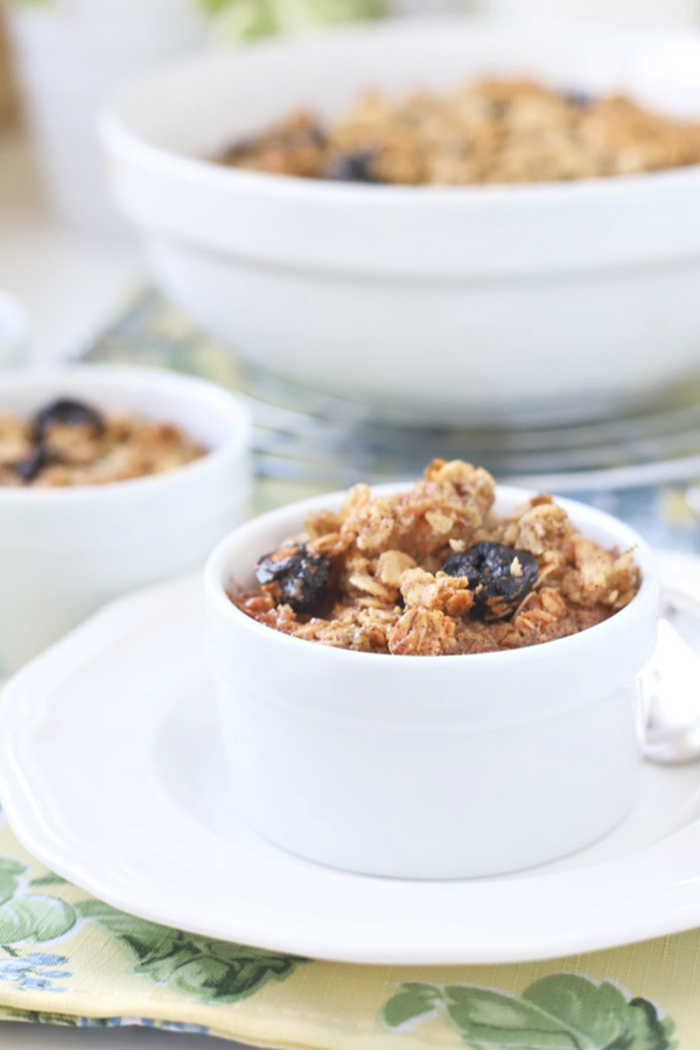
In this image, the depth of the small white ramekin @ (429, 729) is roughly 43.1 cm.
The width across the small white ramekin @ (429, 729) works out to 8.1 cm.
The span of the blueberry @ (495, 576) from edge to edge is 1.8 cm.
The distance between the lens and the blueberry @ (495, 576) is 45.3 cm.
In this image, the depth of the golden brown crumble crust @ (431, 596) is roughly 44.7 cm.
End to end, the bowl rim @ (435, 660) spans about 9.0 cm.
